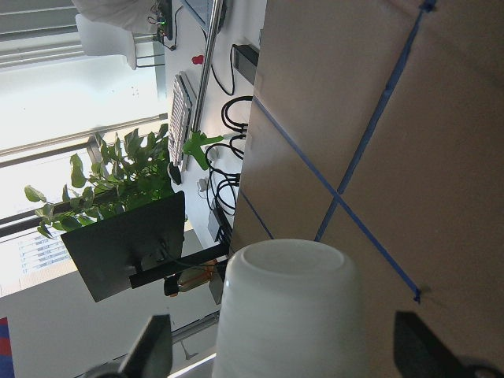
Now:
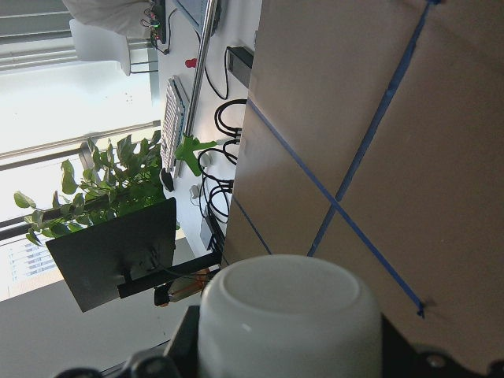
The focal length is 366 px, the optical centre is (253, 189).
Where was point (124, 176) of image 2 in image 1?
[131, 170]
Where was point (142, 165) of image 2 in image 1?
[150, 159]
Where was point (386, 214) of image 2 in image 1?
[384, 207]
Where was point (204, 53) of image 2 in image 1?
[210, 51]
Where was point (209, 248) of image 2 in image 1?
[216, 240]
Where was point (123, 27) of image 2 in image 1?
[129, 23]
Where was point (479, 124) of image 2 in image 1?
[468, 123]
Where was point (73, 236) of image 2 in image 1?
[86, 229]
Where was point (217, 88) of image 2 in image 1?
[224, 85]
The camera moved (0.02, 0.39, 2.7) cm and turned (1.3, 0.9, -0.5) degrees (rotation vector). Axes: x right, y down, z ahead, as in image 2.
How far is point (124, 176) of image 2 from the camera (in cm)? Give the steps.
Same point in image 1: (131, 170)
Lens distortion: small
With the camera's turn undone = (131, 170) rotated by (-1.3, -0.9, 0.5) degrees = (125, 177)
Disparity in x = 125 - 124 = 1 px, too small to triangulate
Depth ≈ 289.9 cm
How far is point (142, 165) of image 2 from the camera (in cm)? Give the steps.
Same point in image 1: (150, 159)
Lens distortion: small
With the camera's turn undone = (150, 159) rotated by (-1.3, -0.9, 0.5) degrees = (144, 166)
Disparity in x = 144 - 142 = 2 px, too small to triangulate
Depth ≈ 293.4 cm
